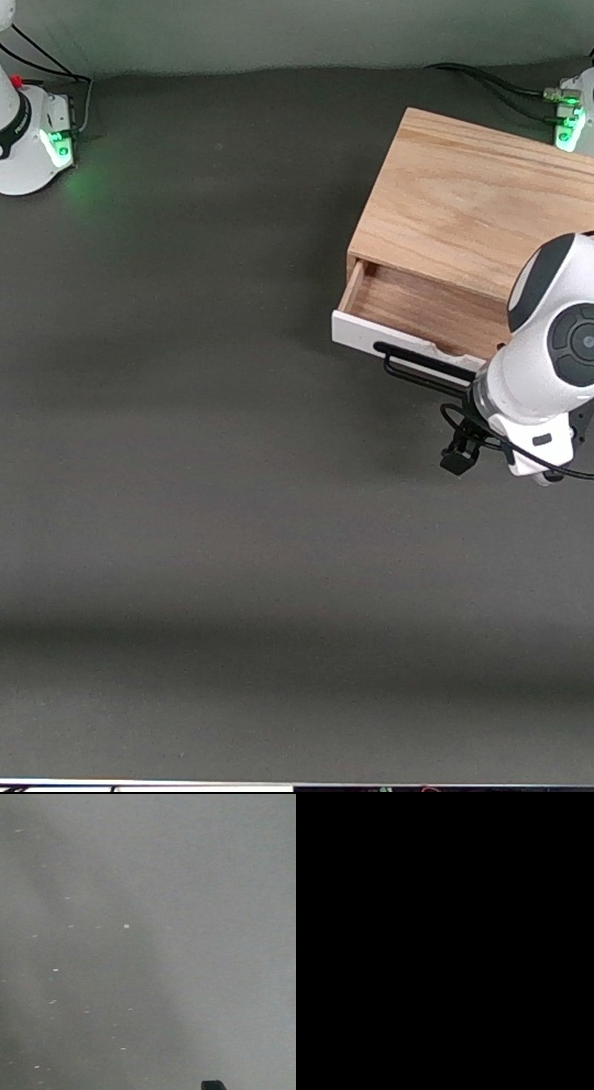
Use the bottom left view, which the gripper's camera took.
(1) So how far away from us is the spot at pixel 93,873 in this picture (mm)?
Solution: 267 mm
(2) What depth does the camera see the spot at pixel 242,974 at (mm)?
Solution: 295 mm
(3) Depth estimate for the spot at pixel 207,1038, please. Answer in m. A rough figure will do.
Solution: 0.31 m
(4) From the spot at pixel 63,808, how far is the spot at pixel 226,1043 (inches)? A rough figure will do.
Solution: 8 in
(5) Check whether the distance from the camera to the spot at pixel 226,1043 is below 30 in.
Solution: yes
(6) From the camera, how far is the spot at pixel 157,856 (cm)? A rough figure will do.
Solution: 27 cm
